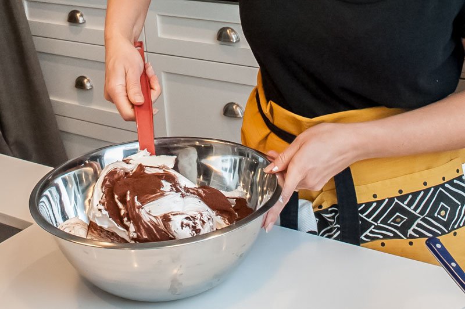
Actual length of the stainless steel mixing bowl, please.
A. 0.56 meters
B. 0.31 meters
B.
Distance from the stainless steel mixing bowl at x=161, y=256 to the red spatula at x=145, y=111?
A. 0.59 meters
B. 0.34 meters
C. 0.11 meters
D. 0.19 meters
B.
